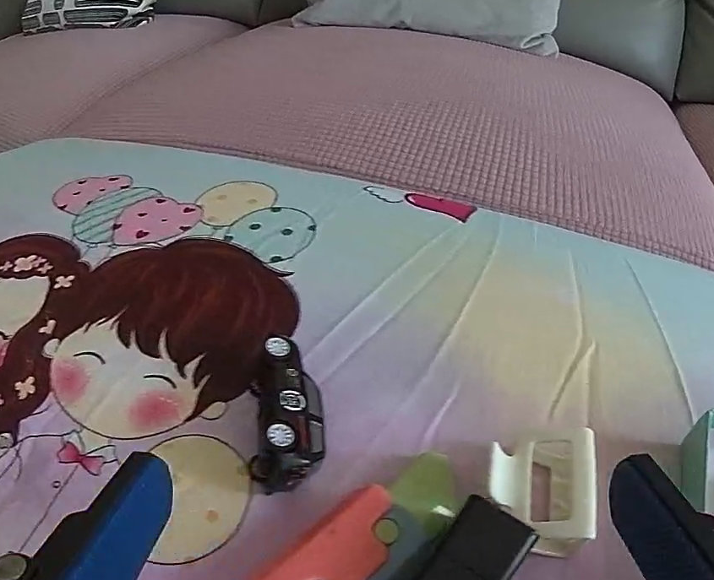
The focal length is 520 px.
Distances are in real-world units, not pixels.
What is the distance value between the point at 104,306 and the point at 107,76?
532mm

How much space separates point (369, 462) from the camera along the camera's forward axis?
0.218 meters

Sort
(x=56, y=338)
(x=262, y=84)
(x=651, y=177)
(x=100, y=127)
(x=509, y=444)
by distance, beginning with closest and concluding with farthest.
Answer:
(x=509, y=444), (x=56, y=338), (x=651, y=177), (x=100, y=127), (x=262, y=84)

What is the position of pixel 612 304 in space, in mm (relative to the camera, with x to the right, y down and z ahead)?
(156, 8, 291)

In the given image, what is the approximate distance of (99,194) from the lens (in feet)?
1.193

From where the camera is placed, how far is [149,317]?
272 millimetres

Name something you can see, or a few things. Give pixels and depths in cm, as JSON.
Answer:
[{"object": "black charger", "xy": [462, 573], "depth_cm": 15.2}]

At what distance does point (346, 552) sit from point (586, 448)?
0.344 ft

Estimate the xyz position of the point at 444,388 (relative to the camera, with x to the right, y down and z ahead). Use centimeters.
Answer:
(4.2, 4.8, 24.6)

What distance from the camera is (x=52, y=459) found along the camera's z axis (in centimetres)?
21.0

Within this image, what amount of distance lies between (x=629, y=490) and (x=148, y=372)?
8.87 inches

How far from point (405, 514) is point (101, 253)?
248mm

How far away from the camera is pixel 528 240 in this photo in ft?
1.110

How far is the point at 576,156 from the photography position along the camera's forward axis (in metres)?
0.449

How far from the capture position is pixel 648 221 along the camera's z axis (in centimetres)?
38.8

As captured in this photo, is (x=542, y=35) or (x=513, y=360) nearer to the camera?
(x=513, y=360)

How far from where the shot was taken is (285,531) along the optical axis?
0.195 meters

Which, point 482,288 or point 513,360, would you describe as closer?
point 513,360
